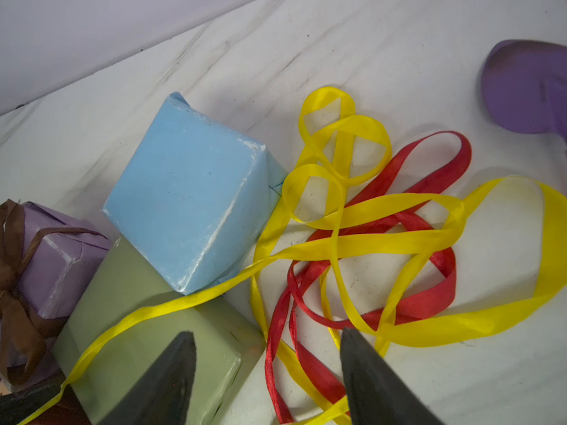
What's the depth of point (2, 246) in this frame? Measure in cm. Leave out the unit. 24.1
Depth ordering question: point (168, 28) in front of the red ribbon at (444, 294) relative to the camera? no
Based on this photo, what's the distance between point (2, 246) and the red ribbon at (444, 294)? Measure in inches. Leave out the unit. 17.4
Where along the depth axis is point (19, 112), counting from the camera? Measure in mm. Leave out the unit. 447
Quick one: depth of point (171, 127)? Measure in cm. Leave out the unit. 21.8
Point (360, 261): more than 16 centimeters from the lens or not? yes
